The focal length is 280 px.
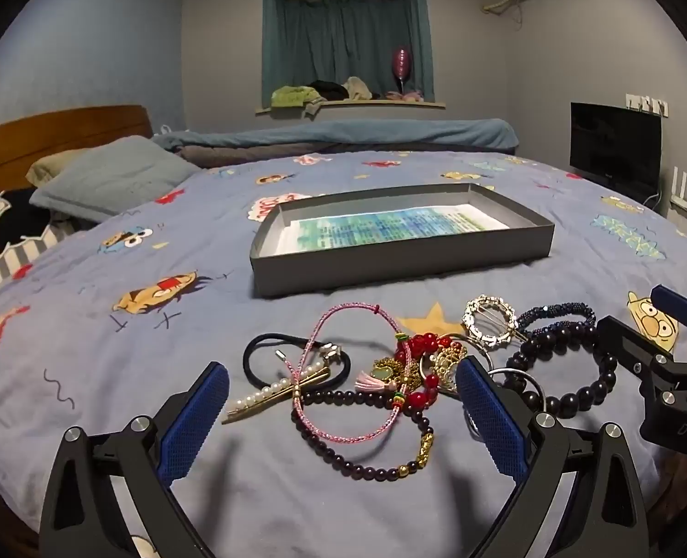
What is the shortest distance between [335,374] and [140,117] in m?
1.922

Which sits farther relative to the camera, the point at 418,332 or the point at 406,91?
the point at 406,91

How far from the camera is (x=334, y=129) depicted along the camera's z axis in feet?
3.755

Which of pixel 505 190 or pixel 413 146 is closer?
pixel 505 190

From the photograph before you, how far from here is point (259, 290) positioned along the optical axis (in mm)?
227

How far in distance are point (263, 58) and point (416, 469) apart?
2.611 metres

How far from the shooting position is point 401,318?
0.620ft

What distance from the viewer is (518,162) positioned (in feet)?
2.894

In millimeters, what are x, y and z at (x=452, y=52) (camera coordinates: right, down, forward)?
(948, -1994, 1744)

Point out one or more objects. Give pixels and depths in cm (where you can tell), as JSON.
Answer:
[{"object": "cartoon-print bedspread", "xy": [114, 348], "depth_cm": 15.9}, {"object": "headboard", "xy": [59, 137]}]

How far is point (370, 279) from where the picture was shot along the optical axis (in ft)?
0.749

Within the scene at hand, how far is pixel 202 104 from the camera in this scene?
1.878 m

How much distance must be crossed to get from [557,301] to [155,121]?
2266mm

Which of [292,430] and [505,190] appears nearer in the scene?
[292,430]

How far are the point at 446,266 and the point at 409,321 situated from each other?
72 mm

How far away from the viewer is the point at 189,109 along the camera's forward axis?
187.9cm

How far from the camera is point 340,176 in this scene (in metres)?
0.681

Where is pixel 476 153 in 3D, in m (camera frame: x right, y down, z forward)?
(0.592, -0.563, 1.075)
